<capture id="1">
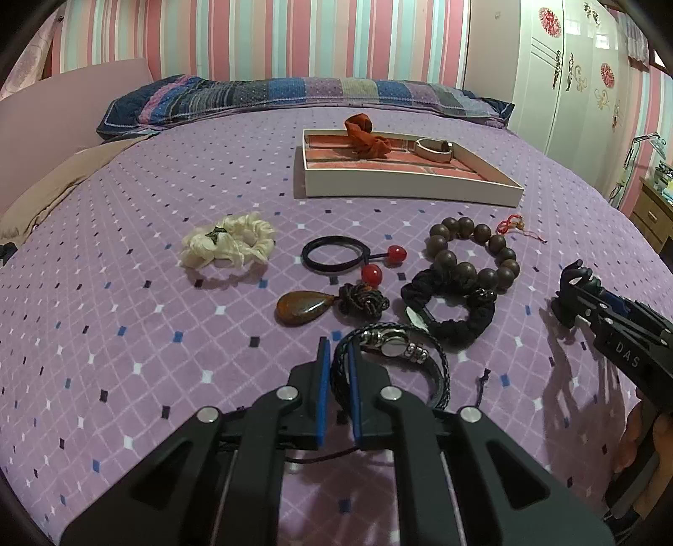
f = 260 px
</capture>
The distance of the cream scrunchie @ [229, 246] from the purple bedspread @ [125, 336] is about 107 mm.
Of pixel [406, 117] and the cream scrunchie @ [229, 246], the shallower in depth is the cream scrunchie @ [229, 246].
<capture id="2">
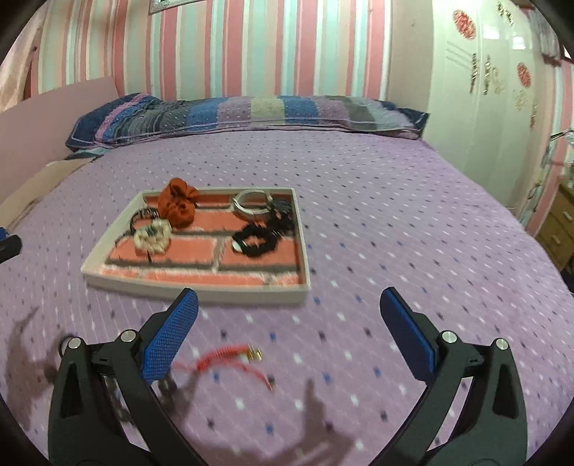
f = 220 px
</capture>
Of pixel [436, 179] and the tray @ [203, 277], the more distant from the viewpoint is pixel [436, 179].
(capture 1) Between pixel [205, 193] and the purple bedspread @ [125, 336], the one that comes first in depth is the purple bedspread @ [125, 336].
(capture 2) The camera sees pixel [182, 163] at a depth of 609 mm.
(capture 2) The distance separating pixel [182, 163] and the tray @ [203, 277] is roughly 474 mm.
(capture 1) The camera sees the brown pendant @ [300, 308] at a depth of 164 mm.
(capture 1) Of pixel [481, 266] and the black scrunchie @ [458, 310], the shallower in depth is the black scrunchie @ [458, 310].
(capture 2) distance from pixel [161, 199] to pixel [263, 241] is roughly 204 mm
